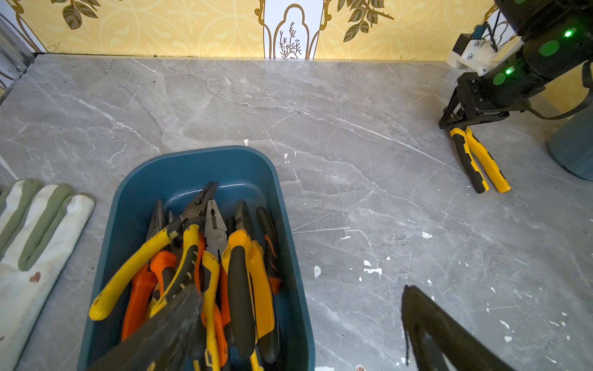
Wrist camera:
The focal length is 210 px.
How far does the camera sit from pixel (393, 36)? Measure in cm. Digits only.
50.5
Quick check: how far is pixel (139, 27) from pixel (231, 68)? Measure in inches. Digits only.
7.3
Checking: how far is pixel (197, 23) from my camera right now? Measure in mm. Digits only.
418
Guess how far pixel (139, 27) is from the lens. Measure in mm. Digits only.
404
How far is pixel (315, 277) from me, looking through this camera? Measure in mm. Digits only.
248
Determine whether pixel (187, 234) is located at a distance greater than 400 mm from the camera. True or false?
false
